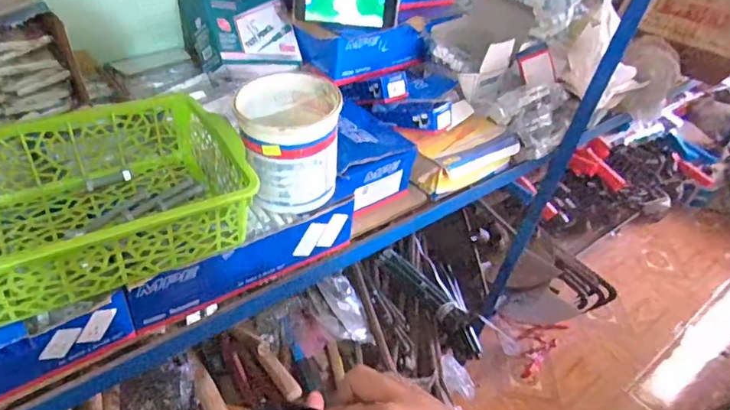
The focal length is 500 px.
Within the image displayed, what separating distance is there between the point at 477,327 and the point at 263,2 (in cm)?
87.9

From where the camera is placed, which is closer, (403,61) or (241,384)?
(403,61)

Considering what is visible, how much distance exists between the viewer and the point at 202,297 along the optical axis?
547 millimetres

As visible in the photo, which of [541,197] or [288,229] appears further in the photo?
[541,197]

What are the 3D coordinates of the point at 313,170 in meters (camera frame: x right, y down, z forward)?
(-0.059, -0.039, 0.553)

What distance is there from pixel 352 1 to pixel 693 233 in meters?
1.910

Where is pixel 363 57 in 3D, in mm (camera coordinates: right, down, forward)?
(-5, -249, 844)

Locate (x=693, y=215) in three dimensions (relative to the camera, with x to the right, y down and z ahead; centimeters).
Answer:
(130.2, 4.2, 209.7)

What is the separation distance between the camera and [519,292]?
1.359 metres

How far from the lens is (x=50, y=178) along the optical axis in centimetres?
55.4

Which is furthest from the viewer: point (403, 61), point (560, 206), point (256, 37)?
point (560, 206)

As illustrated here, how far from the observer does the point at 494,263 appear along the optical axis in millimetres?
1348

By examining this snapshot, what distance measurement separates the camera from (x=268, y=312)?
1.114 metres

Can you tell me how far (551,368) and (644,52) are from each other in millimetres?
858

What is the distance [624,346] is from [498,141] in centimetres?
105.4

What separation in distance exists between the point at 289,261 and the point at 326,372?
59.7 cm

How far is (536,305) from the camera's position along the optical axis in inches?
53.50

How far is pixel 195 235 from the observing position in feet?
1.561

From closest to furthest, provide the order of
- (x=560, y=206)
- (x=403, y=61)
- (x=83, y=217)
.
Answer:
1. (x=83, y=217)
2. (x=403, y=61)
3. (x=560, y=206)

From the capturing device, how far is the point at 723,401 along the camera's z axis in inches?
53.67

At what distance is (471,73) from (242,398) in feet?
2.552

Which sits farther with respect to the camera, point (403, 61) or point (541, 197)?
point (541, 197)

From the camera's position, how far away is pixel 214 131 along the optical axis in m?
0.538
